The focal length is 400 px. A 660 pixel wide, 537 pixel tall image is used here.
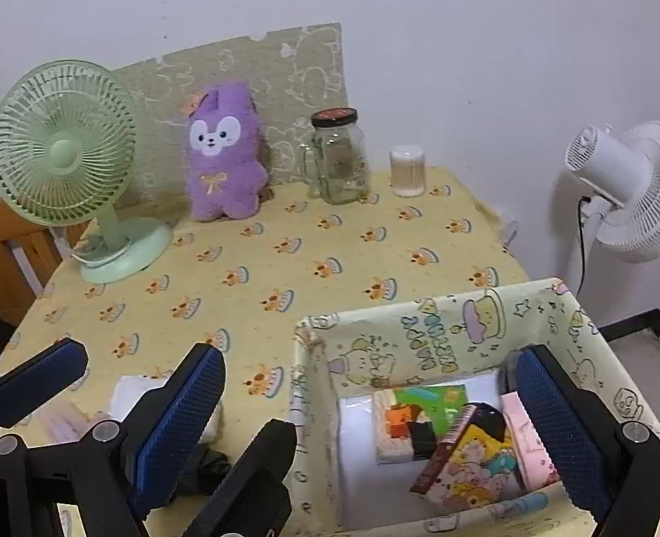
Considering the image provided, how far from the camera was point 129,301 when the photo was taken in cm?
48.3

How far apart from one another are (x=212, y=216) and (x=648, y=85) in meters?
0.965

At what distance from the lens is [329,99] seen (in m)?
0.639

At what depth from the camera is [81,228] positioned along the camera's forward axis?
706mm

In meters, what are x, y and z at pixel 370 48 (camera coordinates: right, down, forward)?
(0.062, -0.369, 0.590)

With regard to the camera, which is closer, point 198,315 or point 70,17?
point 198,315

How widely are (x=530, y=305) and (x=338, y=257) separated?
0.276 metres

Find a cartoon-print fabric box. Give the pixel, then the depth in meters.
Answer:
(437, 332), 0.270 meters

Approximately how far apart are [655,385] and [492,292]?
47.61 inches

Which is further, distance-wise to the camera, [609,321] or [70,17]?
[609,321]

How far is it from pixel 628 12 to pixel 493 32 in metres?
0.347

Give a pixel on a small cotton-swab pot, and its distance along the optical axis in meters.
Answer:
(408, 172), 0.591 meters

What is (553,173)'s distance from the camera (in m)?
0.733

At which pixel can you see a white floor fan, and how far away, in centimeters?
[642,191], 53.3 centimeters

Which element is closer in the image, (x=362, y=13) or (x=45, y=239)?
(x=362, y=13)

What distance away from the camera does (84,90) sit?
0.375 metres

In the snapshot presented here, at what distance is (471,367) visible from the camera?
28.8cm

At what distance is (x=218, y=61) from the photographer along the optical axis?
586mm

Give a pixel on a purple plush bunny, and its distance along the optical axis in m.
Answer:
(225, 153), 0.581 m

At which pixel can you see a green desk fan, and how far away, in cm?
[65,159], 38.4 cm

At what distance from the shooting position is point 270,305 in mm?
440

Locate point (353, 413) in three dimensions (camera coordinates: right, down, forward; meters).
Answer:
(0.017, 0.113, 0.295)

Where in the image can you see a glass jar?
(341, 159)
